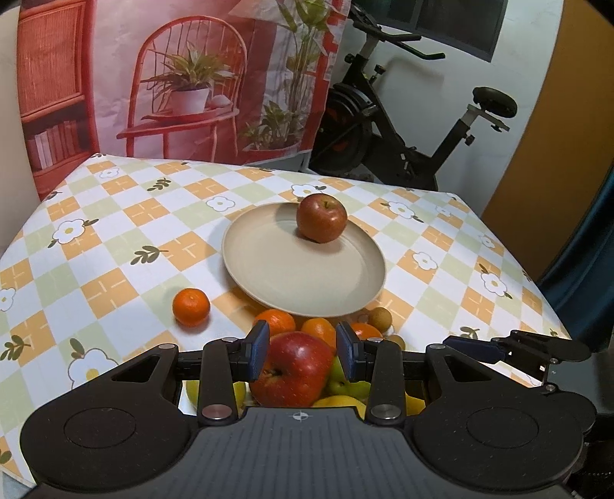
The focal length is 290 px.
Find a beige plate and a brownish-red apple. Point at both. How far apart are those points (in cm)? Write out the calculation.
Beige plate: pixel (299, 276), depth ~ 33.3 cm
Brownish-red apple: pixel (321, 213), depth ~ 35.1 cm
Difference in the image plane ~ 8.0 cm
Depth difference = 35.1 - 33.3 = 1.8 cm
Distance = sqrt(difference in the image plane**2 + depth difference**2) = sqrt(8.0**2 + 1.8**2) = 8.2 cm
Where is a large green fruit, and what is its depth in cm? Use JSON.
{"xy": [337, 385], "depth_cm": 21.3}
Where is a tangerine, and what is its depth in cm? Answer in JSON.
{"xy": [190, 304], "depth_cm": 24.8}
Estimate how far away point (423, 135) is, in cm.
133.6
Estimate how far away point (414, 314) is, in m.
0.327
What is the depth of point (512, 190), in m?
0.712
